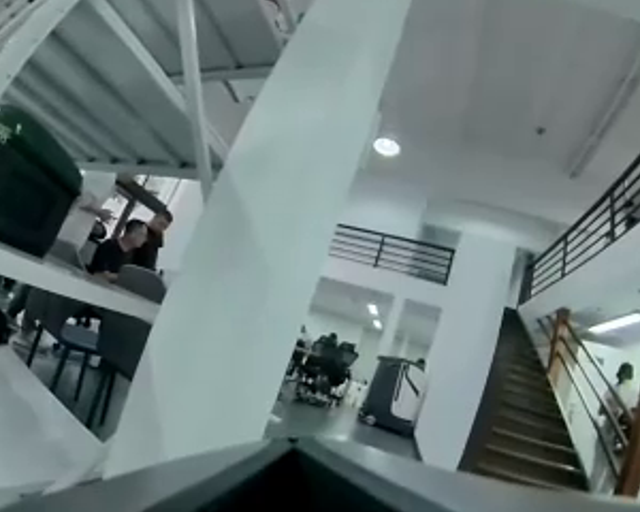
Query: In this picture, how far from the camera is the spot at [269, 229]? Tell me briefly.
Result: From the lens, the spot at [269, 229] is about 584 millimeters away.
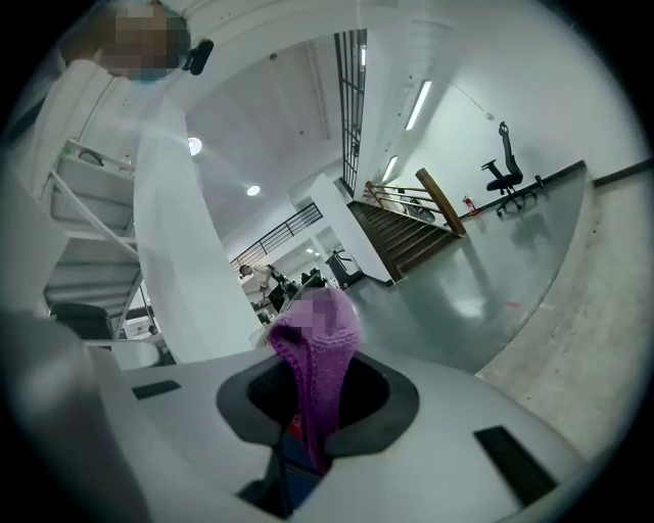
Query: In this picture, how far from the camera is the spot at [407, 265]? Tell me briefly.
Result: From the lens, the spot at [407, 265] is about 2122 millimeters away.
